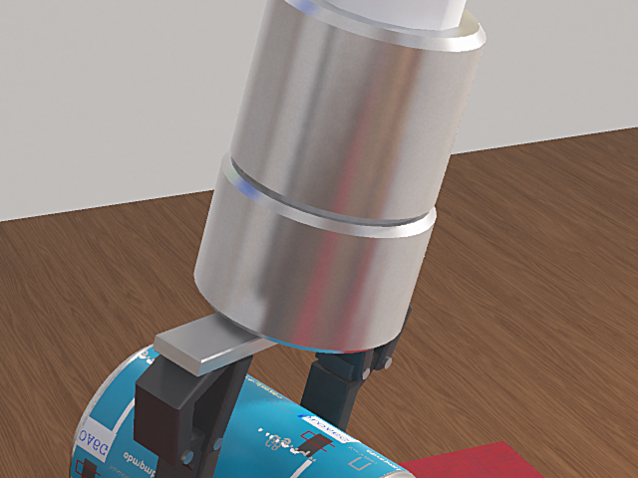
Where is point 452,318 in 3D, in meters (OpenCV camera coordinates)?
(0.296, 0.176, 3.654)

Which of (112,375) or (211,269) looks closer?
(211,269)

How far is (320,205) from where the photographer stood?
1.660ft

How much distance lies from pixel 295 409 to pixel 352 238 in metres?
0.094

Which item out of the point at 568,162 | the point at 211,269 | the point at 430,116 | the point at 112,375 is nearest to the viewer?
the point at 430,116

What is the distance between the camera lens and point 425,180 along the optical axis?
20.27 inches

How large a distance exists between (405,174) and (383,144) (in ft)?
0.046

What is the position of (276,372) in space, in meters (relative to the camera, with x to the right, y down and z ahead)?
(-0.088, 0.278, 3.408)

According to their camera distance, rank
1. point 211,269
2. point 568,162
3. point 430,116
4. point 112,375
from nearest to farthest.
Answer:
point 430,116, point 211,269, point 112,375, point 568,162

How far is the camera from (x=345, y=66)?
0.488 metres

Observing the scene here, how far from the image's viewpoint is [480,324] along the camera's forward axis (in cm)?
362.0

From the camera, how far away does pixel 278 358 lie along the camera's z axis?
3.477 metres

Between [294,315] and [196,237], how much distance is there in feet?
12.014

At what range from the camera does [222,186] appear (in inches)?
20.79

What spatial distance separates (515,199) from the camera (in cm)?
438.4

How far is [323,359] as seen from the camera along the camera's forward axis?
60.6 centimetres

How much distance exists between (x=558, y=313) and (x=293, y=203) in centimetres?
320.8

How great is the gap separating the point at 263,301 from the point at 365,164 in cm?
5.6

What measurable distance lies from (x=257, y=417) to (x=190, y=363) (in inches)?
2.68

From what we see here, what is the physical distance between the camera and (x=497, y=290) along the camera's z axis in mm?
3799

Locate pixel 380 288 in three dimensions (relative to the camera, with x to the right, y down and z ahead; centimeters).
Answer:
(2.0, 1.6, 52.3)

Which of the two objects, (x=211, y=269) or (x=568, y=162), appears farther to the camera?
(x=568, y=162)
